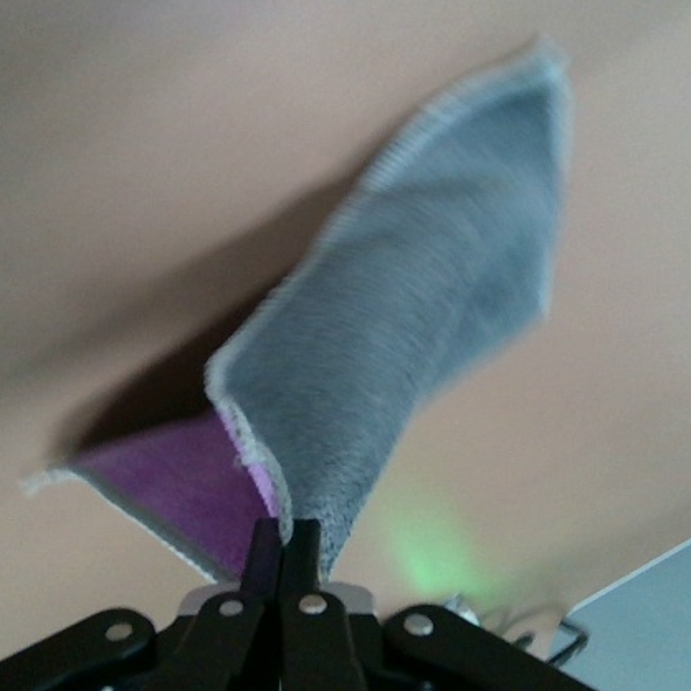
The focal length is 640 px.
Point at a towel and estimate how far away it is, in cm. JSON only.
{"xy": [428, 271], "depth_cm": 26.0}
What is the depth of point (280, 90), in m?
0.22
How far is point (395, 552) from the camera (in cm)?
47.3
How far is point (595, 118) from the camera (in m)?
0.28
